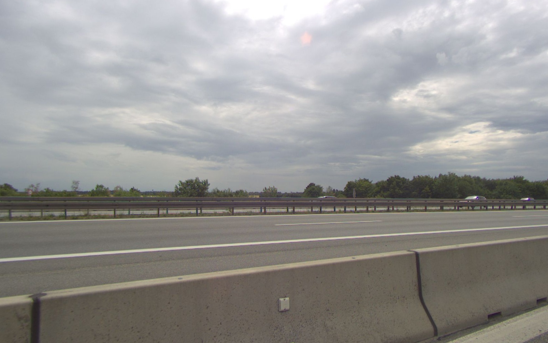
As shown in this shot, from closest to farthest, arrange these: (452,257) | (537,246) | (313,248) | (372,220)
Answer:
(452,257) < (537,246) < (313,248) < (372,220)

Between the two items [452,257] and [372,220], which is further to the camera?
[372,220]

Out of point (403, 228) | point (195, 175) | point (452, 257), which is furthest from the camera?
point (195, 175)

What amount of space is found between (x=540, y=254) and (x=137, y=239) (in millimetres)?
8453

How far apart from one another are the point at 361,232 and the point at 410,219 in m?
5.78

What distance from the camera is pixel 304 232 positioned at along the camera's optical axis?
1075 centimetres

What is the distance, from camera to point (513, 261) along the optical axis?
15.9 ft

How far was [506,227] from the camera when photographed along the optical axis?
13.9 meters

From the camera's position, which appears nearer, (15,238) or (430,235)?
(15,238)

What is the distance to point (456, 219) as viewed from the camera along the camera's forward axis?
16.6 m

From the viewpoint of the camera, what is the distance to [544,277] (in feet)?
16.5

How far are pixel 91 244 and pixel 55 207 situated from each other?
10321mm

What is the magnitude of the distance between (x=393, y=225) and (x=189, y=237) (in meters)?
8.28

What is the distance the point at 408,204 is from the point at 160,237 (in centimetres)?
2420

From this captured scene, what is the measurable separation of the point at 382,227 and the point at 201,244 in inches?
292

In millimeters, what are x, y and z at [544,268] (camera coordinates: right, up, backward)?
(4129, -1424, -5241)

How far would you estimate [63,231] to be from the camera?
9887mm

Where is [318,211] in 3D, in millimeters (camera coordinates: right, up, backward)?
(2555, -2222, -19402)

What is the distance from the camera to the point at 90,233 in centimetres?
940

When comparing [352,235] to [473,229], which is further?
[473,229]

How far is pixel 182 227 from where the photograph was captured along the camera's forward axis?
11.2 m

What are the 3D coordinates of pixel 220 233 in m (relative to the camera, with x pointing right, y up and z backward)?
(-1.62, -1.80, -9.99)

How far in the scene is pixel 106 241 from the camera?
27.4 feet
